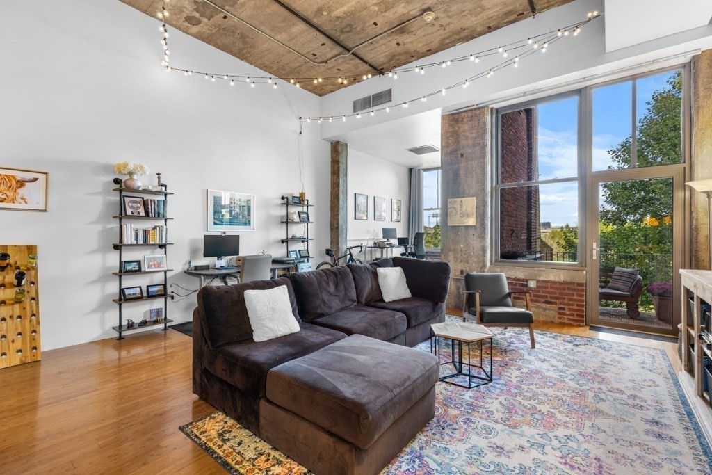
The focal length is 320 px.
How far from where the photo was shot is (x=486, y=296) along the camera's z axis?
159 inches

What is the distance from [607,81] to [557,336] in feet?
11.2

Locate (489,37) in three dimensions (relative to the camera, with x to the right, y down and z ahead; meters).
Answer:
(1.92, -2.89, 4.69)

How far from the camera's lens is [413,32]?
466 centimetres

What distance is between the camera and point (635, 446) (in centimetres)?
190

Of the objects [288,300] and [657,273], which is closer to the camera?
[288,300]

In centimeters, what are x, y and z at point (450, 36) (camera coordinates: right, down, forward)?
(140, -296, 477)

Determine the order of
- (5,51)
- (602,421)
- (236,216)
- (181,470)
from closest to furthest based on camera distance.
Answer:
(181,470) → (602,421) → (5,51) → (236,216)

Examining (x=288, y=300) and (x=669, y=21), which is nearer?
(x=288, y=300)

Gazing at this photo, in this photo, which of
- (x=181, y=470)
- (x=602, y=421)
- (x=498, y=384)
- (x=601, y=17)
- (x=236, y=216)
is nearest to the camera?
(x=181, y=470)

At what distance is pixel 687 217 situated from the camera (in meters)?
3.81

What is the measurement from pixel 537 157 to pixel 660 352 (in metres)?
2.91

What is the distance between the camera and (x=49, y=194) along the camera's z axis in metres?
3.50

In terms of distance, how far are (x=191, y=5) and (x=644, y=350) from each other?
21.8 feet

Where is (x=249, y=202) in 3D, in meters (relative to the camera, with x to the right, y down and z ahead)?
(-1.82, -0.60, 5.52)

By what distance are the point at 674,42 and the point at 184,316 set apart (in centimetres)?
689

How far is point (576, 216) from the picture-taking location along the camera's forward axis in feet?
15.1

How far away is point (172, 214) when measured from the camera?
453 centimetres

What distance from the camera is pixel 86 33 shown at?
376 cm

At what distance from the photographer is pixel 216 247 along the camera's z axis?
4.82m

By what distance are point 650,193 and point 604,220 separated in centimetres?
56

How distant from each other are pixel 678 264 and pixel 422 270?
119 inches

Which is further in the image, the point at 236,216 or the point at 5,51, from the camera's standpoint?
the point at 236,216
